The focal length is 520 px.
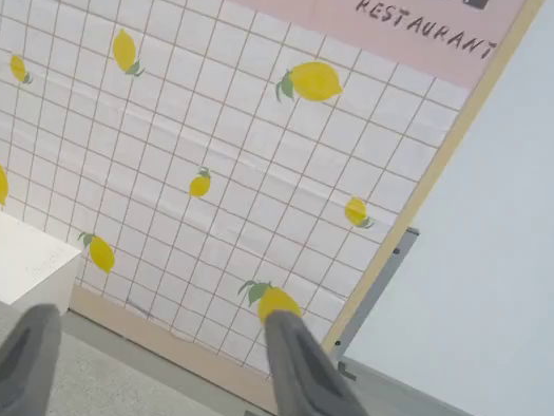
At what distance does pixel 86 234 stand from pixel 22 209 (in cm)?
14.0

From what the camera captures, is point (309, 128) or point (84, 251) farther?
point (84, 251)

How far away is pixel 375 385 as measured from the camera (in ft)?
3.618

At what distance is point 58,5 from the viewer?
2.602 ft

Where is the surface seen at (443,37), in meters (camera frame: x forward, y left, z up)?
(0.742, -0.198, 0.207)

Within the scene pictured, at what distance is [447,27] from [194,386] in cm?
66.3

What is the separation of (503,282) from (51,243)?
0.793 meters

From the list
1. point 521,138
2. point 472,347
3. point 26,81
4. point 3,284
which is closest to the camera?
point 3,284

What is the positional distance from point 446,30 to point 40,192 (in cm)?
67.1

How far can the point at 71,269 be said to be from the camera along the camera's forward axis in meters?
0.903

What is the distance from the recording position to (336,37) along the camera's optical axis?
2.485 ft

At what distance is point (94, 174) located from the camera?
871mm

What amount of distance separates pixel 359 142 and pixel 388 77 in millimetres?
88

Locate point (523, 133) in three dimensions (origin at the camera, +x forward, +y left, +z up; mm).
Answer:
(922, -363, 107)

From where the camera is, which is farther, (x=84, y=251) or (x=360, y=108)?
(x=84, y=251)

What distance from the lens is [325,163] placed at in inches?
31.77

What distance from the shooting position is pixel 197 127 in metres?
0.820

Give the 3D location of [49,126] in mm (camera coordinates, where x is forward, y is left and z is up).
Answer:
(858, 384, 145)

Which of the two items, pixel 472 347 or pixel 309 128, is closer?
pixel 309 128

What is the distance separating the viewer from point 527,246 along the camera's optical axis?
972 millimetres

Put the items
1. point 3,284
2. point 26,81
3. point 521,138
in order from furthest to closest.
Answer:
point 521,138, point 26,81, point 3,284

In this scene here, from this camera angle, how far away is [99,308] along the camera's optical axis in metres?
0.954

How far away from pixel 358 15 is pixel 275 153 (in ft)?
0.670
